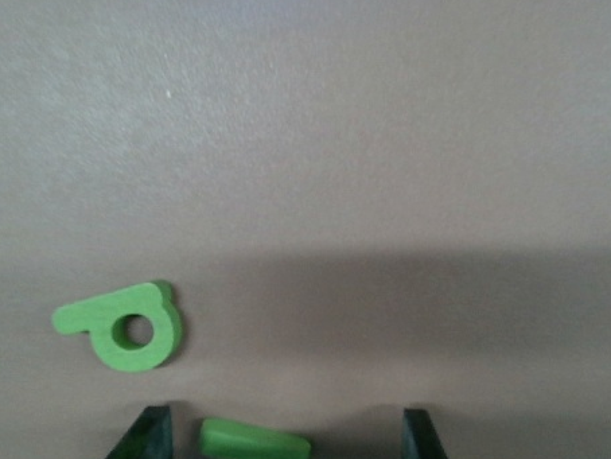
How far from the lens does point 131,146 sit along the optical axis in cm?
15.4

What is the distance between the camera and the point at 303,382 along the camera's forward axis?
0.156 meters

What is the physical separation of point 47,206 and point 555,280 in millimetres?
152

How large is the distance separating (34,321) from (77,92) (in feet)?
0.227

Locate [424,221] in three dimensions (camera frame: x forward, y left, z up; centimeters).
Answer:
(15.2, -3.5, 0.2)

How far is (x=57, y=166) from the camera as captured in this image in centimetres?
15.5

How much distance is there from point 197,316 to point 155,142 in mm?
53

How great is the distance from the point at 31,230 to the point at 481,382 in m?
0.142

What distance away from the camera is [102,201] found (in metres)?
0.155

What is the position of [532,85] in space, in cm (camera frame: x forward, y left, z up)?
(14.9, -6.6, 4.2)

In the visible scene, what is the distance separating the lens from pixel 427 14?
0.488 ft

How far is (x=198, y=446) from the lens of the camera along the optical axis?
0.158 meters

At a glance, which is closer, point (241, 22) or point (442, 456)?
point (442, 456)

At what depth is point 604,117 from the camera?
0.487ft

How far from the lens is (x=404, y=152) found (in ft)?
0.496

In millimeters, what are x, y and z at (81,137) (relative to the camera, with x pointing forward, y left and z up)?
(154, 65, 27)

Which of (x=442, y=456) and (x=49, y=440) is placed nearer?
(x=442, y=456)

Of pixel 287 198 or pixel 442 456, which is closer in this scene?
pixel 442 456

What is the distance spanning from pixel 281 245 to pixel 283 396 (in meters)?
0.046

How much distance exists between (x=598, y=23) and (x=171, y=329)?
5.92 inches

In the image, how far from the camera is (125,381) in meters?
0.158
